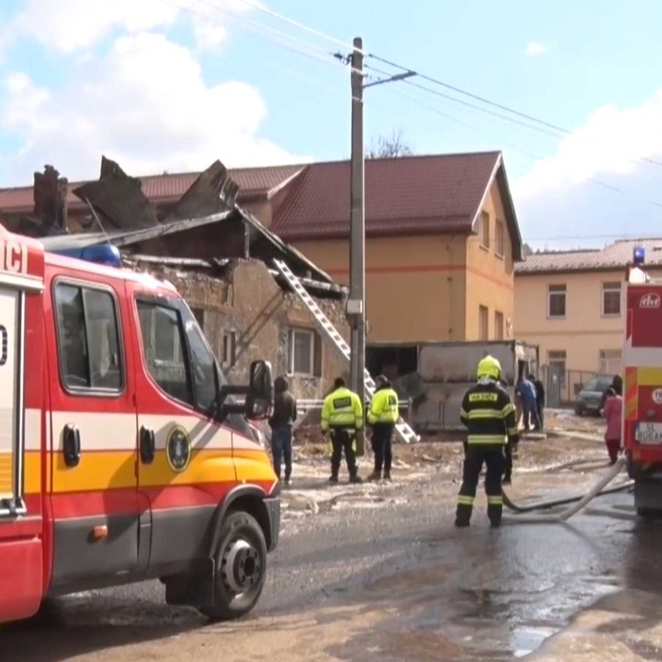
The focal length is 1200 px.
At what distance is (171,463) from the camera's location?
24.6 feet

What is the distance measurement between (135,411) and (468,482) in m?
6.45

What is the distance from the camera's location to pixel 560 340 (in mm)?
53500

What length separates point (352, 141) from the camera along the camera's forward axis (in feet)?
68.3

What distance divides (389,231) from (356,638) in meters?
29.8

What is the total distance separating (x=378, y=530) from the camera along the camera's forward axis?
12.9 m

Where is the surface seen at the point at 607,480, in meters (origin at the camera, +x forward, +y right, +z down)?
(14.25, 3.28, 1.78)

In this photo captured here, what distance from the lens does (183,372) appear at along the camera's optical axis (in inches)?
306

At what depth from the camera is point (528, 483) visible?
18.7m

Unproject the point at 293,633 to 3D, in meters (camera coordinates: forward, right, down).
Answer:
(7.70, -0.24, 1.94)

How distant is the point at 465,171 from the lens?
128ft

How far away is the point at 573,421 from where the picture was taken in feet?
120

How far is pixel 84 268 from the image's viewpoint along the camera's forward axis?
6.91 m

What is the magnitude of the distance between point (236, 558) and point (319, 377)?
1889 centimetres

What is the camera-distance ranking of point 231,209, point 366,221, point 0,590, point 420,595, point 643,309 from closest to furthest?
point 0,590 → point 420,595 → point 643,309 → point 231,209 → point 366,221

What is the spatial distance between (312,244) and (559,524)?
2538 cm

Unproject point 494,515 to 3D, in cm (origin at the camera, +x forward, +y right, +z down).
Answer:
(1296, 176, 199)

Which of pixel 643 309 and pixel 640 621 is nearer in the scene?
pixel 640 621

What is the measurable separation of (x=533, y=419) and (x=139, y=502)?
917 inches

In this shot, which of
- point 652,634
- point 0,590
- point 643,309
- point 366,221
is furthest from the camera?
point 366,221

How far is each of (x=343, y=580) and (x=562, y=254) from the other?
47.6 meters

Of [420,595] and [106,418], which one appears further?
[420,595]

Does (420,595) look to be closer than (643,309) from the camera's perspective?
Yes
